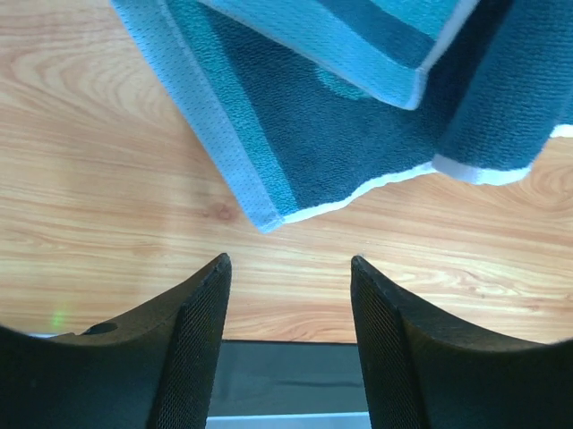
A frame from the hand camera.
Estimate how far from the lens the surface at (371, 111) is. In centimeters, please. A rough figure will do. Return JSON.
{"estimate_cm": 15}

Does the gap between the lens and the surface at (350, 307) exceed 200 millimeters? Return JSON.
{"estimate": true}

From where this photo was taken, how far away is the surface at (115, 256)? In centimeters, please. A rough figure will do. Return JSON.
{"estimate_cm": 18}

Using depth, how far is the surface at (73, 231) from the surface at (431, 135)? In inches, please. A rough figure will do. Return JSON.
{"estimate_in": 7}

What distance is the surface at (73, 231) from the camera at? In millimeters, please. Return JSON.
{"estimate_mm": 170}

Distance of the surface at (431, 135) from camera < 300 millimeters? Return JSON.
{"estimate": true}

